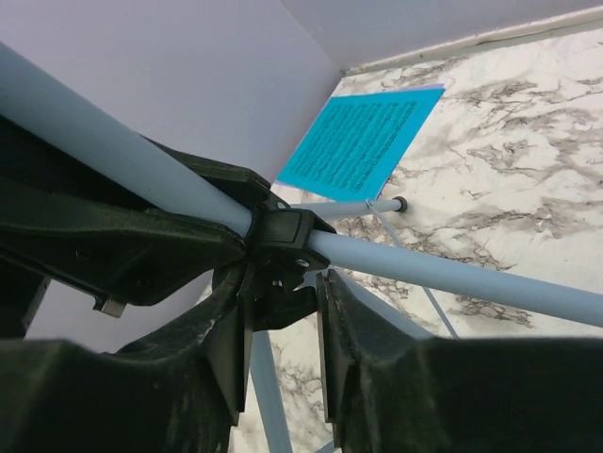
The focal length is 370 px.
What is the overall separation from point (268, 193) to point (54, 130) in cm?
7.5

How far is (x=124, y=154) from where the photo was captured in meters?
0.122

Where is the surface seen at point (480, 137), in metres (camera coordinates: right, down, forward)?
(0.206, -0.108, 0.431)

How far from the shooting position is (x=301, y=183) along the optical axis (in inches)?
26.49

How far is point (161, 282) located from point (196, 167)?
0.202 feet

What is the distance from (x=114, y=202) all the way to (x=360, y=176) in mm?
440

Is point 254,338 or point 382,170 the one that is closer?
point 254,338

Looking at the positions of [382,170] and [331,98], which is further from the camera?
[331,98]

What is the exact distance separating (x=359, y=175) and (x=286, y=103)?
31.5 cm

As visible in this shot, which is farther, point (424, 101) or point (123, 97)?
point (123, 97)

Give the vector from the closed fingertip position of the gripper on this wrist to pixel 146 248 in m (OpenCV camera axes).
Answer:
(-0.059, -0.012, 0.001)

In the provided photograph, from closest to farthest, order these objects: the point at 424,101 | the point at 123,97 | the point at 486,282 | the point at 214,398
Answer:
the point at 214,398, the point at 486,282, the point at 424,101, the point at 123,97

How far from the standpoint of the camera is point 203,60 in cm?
68.6

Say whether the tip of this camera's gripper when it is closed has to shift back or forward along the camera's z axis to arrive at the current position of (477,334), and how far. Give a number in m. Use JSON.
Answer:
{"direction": "forward", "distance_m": 0.171}

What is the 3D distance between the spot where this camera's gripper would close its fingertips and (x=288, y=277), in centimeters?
0.4

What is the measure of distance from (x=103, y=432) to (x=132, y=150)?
100mm

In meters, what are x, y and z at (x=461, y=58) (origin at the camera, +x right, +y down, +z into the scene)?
(0.228, -0.247, 0.531)

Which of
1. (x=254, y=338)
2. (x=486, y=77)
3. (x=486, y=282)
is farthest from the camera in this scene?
(x=486, y=77)

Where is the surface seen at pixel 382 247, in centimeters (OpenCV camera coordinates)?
(3.2, 0.7, 15.1)

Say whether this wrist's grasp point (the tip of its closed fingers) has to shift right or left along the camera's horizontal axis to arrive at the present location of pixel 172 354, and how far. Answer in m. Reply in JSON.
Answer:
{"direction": "left", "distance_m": 0.018}

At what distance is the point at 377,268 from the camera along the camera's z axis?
0.149 meters

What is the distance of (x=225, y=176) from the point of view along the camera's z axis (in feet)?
0.479

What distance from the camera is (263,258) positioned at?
0.478ft

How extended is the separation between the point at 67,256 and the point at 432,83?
0.540 metres

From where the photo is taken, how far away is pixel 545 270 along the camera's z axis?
0.308 m

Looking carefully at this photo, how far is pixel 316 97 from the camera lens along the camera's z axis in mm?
816

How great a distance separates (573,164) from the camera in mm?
336
